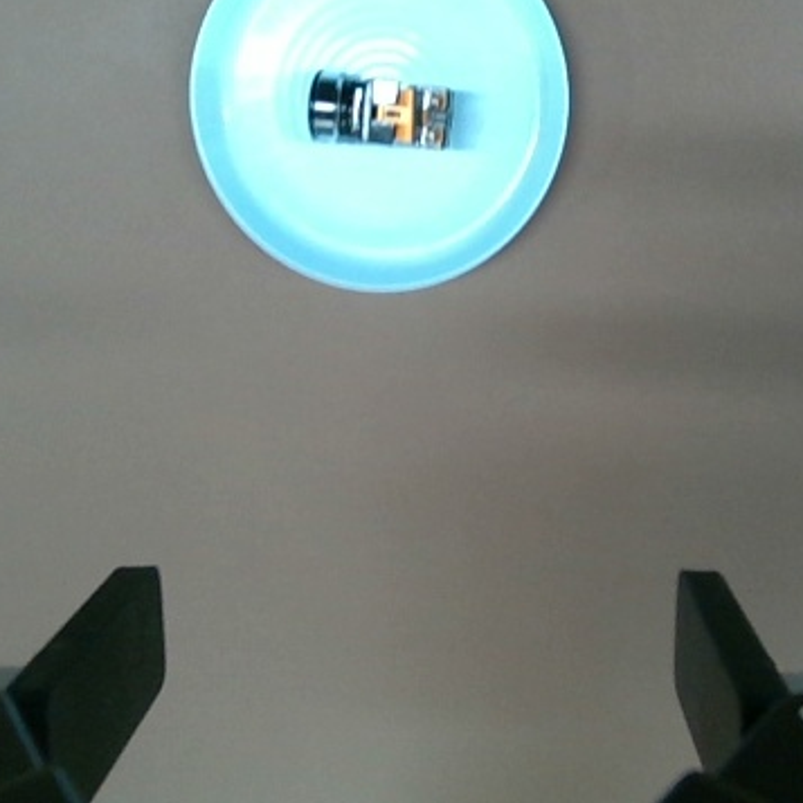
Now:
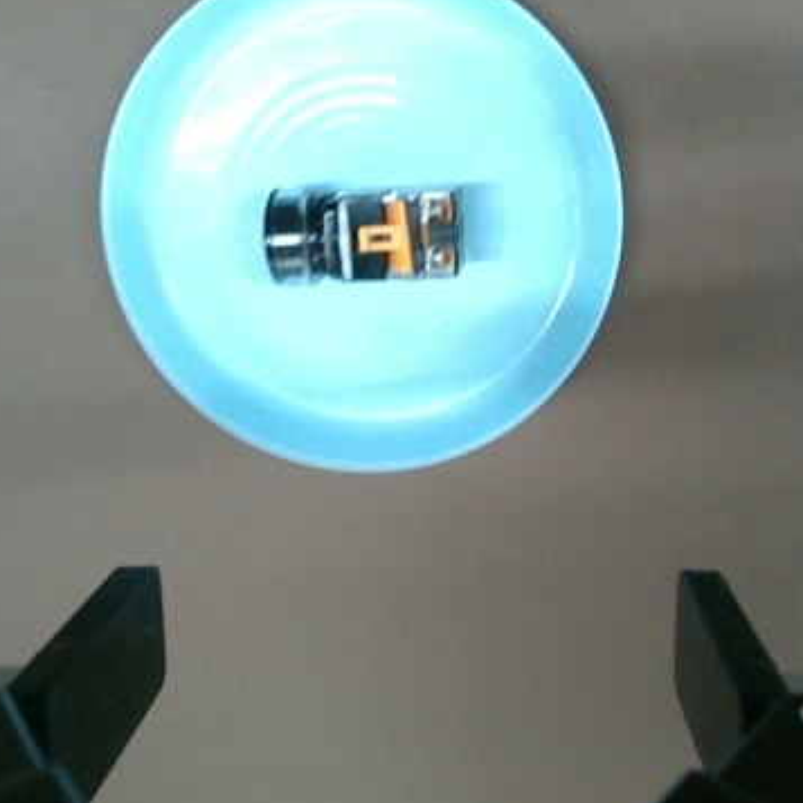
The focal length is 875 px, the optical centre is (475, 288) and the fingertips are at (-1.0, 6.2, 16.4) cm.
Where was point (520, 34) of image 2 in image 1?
out of view
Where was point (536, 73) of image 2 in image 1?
[522, 16]
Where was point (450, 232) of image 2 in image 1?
[443, 117]
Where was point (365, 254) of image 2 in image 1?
[380, 125]
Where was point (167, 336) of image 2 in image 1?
[224, 170]
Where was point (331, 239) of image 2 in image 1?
[357, 110]
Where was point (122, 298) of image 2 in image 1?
[197, 133]
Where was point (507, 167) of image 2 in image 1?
[489, 83]
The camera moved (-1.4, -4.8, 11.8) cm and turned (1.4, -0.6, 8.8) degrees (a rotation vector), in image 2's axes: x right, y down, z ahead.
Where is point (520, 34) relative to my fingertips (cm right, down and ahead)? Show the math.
In image 1: out of view, so can't triangulate
Estimated depth ≈ 29.8 cm
Right of the camera = (x - centre x) × depth / focal length = (520 - 475) × 29.8 / 875 = 1.5 cm
Down from the camera = (y - centre y) × depth / focal length = (34 - 288) × 29.8 / 875 = -8.7 cm
Offset = (right, down, depth) - fingertips = (1.5, -8.7, 29.8) - (-1.0, 6.2, 16.4) = (2.5, -14.9, 13.4) cm
Between the fingers? no
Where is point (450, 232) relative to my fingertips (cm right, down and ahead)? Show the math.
In image 1: (443, 117)
Lens distortion: small
Without the rotation = (443, 117) rotated by (-1.4, 0.6, -8.8) degrees = (428, 145)
Disparity in y = 145 - 232 = -87 px
Pixels from centre = 145 - 288 = -143 px
Depth = (focal length × move down - pixels from centre × move ahead) / disparity = (875 × (-4.8) - (-143) × 11.8) / (-87) = (-4200 - (-1687.4)) / (-87) = -2512.6 / (-87) = 28.9 cm
Right of the camera = (x - centre x) × depth / focal length = (450 - 475) × 28.9 / 875 = -0.8 cm
Down from the camera = (y - centre y) × depth / focal length = (232 - 288) × 28.9 / 875 = -1.8 cm
Offset = (right, down, depth) - fingertips = (-0.8, -1.8, 28.9) - (-1.0, 6.2, 16.4) = (0.2, -8.0, 12.5) cm
Between the fingers? no
